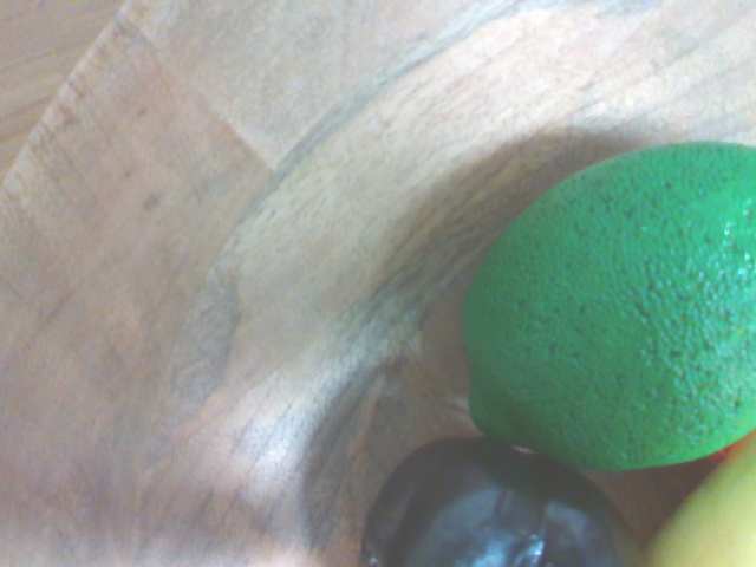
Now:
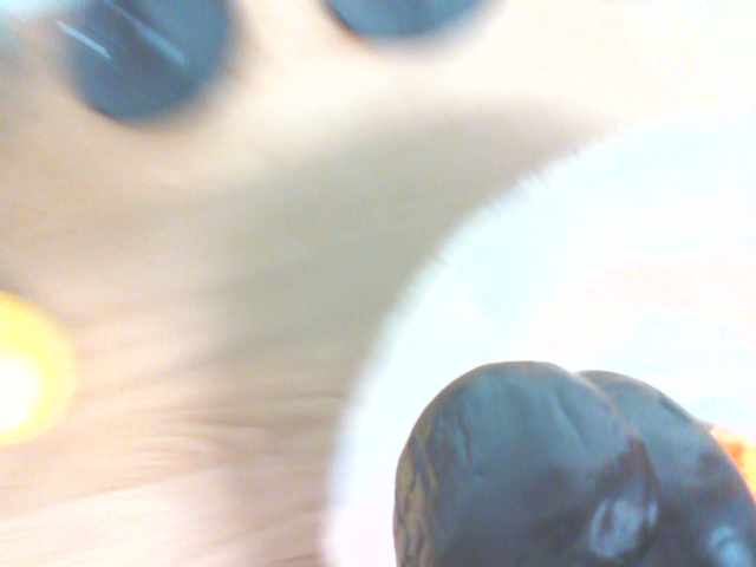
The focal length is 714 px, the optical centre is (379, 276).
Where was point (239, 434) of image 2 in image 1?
out of view
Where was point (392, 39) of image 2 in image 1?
out of view
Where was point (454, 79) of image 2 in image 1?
out of view
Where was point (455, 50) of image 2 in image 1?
out of view
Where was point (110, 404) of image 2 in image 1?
out of view
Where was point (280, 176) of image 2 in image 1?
out of view
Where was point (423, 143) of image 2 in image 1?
out of view
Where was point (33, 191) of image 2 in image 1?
out of view
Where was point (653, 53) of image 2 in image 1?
out of view
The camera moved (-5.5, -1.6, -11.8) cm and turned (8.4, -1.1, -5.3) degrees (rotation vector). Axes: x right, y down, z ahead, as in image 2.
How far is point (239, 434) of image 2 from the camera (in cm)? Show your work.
Same point in image 1: out of view, so can't triangulate
Depth: about 34.3 cm
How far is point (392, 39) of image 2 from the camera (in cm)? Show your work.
Same point in image 1: out of view, so can't triangulate
Depth: about 34.8 cm
